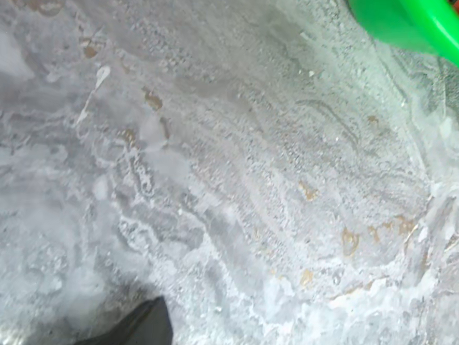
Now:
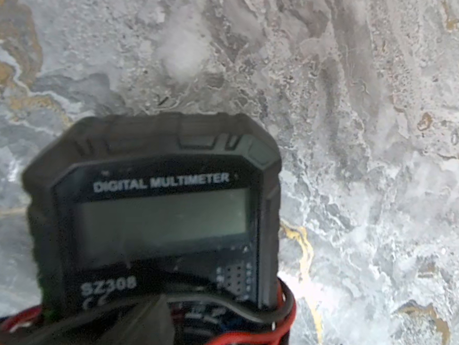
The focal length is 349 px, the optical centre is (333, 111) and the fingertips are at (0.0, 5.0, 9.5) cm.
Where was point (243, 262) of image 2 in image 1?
out of view
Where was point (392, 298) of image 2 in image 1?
out of view
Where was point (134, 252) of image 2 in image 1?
out of view
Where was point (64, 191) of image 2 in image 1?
out of view
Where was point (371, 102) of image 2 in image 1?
[255, 280]
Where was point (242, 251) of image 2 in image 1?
out of view
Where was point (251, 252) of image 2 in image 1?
out of view
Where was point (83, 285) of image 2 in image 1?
out of view
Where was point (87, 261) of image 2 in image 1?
out of view
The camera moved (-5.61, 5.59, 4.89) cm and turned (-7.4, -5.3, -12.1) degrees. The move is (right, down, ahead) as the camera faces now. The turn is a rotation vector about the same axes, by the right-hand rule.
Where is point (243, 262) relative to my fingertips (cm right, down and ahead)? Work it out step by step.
In image 1: out of view, so can't triangulate
Estimated depth ~ 9.9 cm
Right of the camera ~ -2.5 cm
Down from the camera ~ 4.0 cm
Offset = (right, down, depth) - fingertips = (-2.5, 4.0, 9.9) - (0.0, 5.0, 9.5) = (-2.5, -1.0, 0.4) cm
Between the fingers? maybe
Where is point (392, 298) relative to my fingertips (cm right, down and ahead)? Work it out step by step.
In image 1: out of view, so can't triangulate
Estimated depth ~ 17.5 cm
Right of the camera ~ 3.0 cm
Down from the camera ~ 8.7 cm
Offset = (right, down, depth) - fingertips = (3.0, 8.7, 17.5) - (0.0, 5.0, 9.5) = (3.0, 3.7, 8.0) cm
Between the fingers? no
